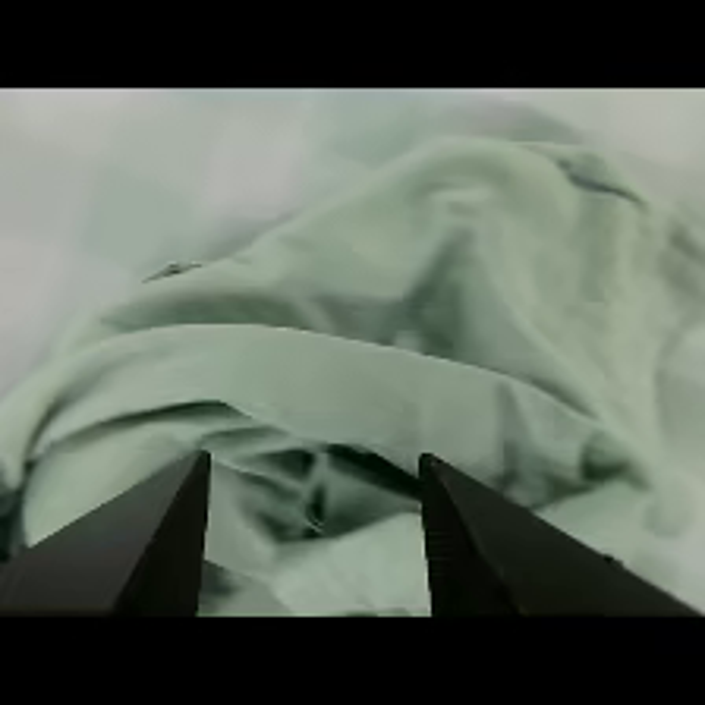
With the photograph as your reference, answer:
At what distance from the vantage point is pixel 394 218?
0.979 feet

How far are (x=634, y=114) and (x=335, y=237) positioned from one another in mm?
163

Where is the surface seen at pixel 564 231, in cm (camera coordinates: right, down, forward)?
(9.9, -5.6, 31.6)

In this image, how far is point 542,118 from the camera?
0.34 m

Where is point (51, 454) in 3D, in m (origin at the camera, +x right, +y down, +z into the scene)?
(-0.096, 0.031, 0.261)

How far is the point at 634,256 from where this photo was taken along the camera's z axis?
0.33 meters

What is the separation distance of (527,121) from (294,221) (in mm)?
125

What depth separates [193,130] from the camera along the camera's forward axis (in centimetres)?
31.6

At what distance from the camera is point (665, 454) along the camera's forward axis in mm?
329

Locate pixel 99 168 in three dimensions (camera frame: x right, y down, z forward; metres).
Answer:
(-0.094, -0.081, 0.310)

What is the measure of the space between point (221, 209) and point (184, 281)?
51mm

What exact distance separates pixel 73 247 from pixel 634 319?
23.6 centimetres

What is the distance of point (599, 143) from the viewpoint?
34.0cm

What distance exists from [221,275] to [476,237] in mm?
101

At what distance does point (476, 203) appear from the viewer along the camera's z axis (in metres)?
0.30

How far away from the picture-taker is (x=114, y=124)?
12.30 inches

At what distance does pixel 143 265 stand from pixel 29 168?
0.198 ft

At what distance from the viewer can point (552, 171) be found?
1.034 feet
